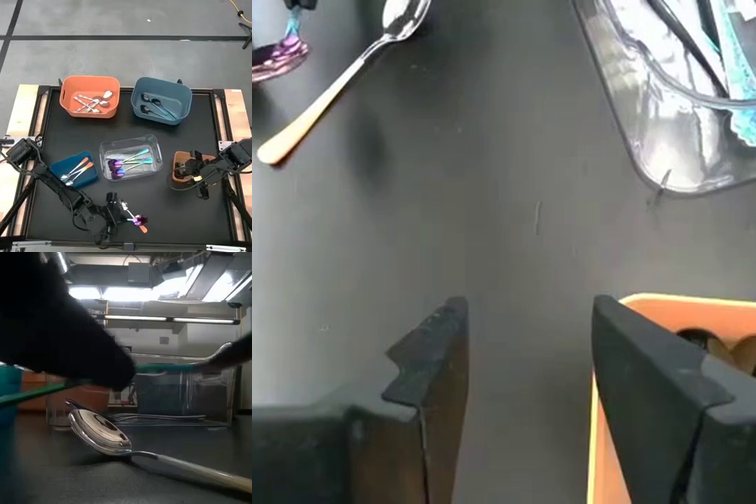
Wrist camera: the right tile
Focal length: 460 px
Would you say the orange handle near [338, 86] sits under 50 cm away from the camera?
yep
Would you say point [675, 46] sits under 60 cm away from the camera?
yep
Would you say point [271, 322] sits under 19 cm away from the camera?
nope
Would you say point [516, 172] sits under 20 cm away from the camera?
nope
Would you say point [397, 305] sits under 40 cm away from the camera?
yep
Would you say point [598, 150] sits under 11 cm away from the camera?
nope
